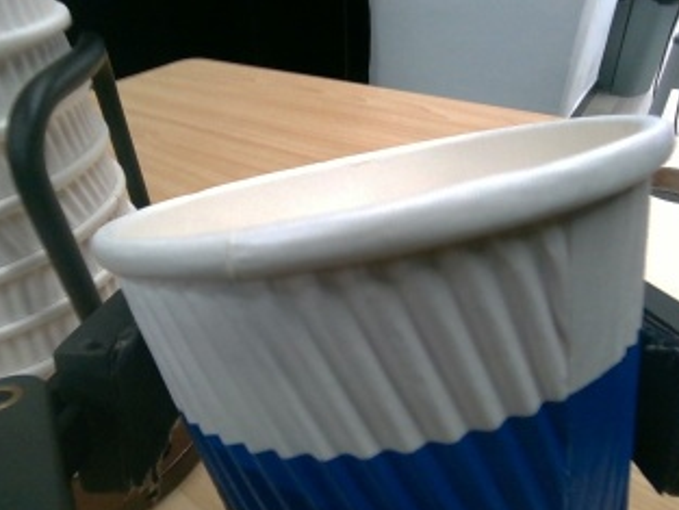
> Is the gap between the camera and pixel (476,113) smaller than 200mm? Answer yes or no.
No.
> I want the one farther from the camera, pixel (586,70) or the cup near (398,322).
Pixel (586,70).
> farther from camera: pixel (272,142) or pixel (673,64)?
Pixel (673,64).
